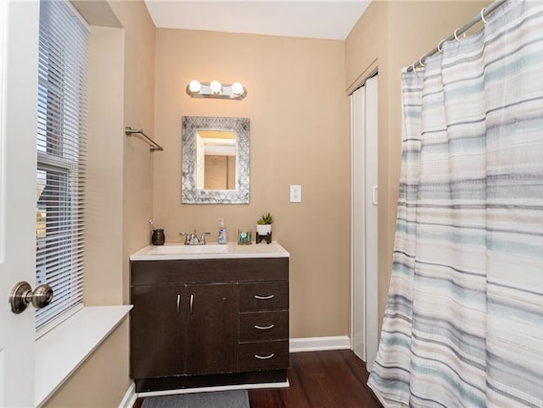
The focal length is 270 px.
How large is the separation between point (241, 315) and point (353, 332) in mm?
1110

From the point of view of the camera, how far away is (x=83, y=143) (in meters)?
1.48

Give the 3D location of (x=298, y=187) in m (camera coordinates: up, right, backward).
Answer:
(0.14, 0.23, -2.34)

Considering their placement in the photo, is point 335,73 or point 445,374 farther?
point 335,73

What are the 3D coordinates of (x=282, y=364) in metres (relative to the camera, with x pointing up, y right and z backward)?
(-1.06, 0.07, -1.78)

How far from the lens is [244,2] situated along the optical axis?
1.93 meters

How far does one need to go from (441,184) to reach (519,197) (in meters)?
0.35

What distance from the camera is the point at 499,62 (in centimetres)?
103

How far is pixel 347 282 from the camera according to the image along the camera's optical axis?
239 cm

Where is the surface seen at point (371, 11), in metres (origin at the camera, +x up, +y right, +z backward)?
(1.37, 0.71, -1.94)

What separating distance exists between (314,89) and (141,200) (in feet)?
5.53

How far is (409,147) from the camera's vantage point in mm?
1492

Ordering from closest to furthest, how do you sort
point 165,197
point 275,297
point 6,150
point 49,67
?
point 6,150 → point 49,67 → point 275,297 → point 165,197

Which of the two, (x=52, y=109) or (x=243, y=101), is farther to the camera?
(x=243, y=101)

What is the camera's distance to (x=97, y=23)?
146 centimetres

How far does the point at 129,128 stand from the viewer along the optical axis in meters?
1.61

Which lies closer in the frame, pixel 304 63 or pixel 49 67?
pixel 49 67

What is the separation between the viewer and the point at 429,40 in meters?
1.74

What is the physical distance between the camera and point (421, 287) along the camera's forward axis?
1342mm

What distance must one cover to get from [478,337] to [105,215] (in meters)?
1.87

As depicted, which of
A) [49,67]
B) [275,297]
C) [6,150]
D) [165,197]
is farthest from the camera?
[165,197]

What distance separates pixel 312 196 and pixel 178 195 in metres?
1.13

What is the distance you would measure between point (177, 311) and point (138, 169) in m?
0.97
